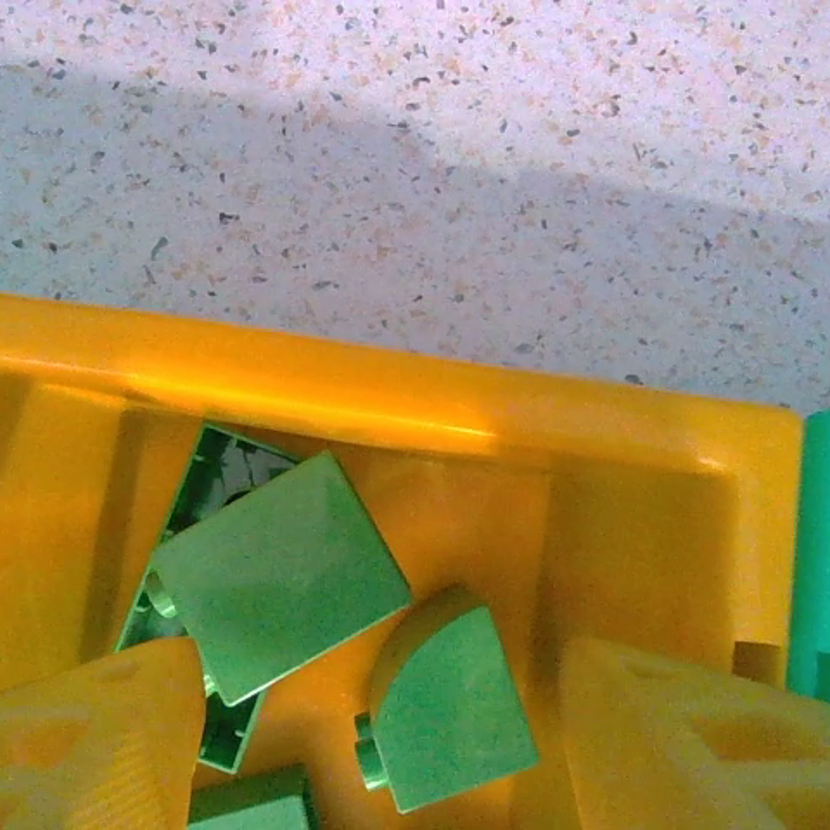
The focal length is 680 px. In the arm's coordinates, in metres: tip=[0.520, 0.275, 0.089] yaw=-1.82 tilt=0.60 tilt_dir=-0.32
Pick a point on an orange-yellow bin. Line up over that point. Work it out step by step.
Orange-yellow bin: pixel (336, 389)
Going straight down, the gripper lands at: (373, 637)
Offset right in the image ≈ -0.005 m
Offset up in the image ≈ 0.038 m
Image right, in the arm's axes = (cos(yaw), sin(yaw)) = (cos(-1.82), sin(-1.82)) = (-0.247, -0.969)
Image up, in the arm's axes = (-sin(yaw), cos(yaw)) = (0.969, -0.247)
Move = offset right × image right + offset up × image up = -0.005 × (-0.247, -0.969) + 0.038 × (0.969, -0.247) = (0.038, -0.005) m
Goal = tip + move = (0.520, 0.275) + (0.038, -0.005) = (0.558, 0.270) m
Distance to move = √(0.038² + (-0.005)²) = 0.038 m
Lined up before the move (within 0.02 m)? 0.038 ≥ 0.02, so no
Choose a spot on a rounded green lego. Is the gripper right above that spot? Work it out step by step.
Rounded green lego: pixel (455, 701)
Going straight down, the gripper lands at: (373, 637)
Offset right in the image ≈ 0.016 m
Offset up in the image ≈ -0.014 m
Image right, in the arm's axes = (cos(yaw), sin(yaw)) = (cos(-1.82), sin(-1.82)) = (-0.247, -0.969)
Image up, in the arm's axes = (-sin(yaw), cos(yaw)) = (0.969, -0.247)
Move = offset right × image right + offset up × image up = 0.016 × (-0.247, -0.969) + (-0.014) × (0.969, -0.247) = (-0.018, -0.012) m
Goal = tip + move = (0.520, 0.275) + (-0.018, -0.012) = (0.502, 0.263) m
Distance to move = √((-0.018)² + (-0.012)²) = 0.022 m
Lined up (within 0.02 m)? 0.022 ≥ 0.02, so no
